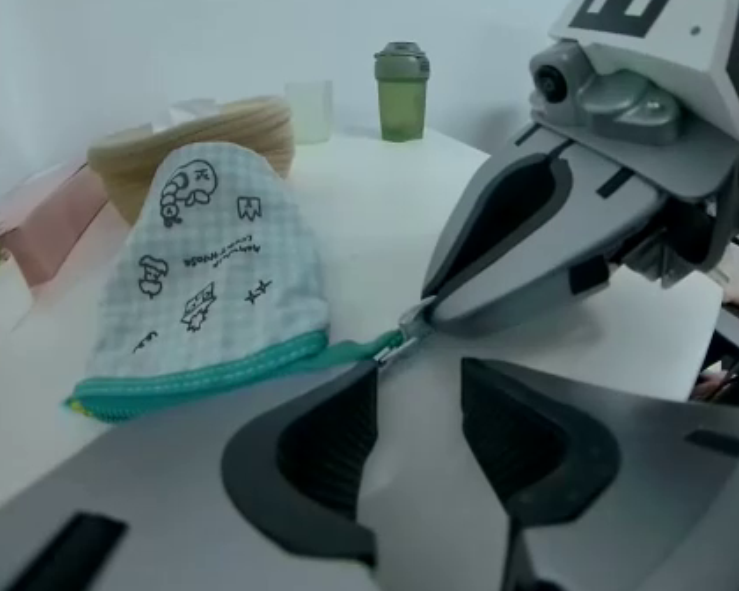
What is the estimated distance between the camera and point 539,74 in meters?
0.083

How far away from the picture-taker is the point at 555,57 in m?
0.071

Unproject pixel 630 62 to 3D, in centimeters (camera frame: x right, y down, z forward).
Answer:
(10.6, -9.1, 4.8)

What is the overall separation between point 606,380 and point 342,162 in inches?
13.58

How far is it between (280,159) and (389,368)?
0.788ft

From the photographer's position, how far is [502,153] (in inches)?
4.72

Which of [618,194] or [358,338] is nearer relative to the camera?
[618,194]

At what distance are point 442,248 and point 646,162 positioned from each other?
0.104 m

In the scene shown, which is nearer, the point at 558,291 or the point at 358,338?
the point at 558,291

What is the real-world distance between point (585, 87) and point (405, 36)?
595 mm

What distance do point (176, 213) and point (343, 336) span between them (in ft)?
0.418

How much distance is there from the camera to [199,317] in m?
0.132

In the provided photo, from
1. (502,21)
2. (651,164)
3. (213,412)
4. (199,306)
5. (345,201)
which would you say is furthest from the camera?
(502,21)

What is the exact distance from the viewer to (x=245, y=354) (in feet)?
0.382

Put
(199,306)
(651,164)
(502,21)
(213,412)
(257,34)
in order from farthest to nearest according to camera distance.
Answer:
(502,21) → (257,34) → (199,306) → (213,412) → (651,164)

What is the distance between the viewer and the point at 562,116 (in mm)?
89

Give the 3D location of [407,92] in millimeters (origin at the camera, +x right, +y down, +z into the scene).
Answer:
(47, -298, 315)

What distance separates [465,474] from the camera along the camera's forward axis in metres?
0.092

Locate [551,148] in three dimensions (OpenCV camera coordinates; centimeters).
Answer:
(8.9, -7.0, 9.8)

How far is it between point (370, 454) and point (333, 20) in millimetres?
666

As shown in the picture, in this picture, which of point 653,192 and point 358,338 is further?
point 358,338

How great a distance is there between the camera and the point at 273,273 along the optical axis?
0.498 feet

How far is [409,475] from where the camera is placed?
95 millimetres
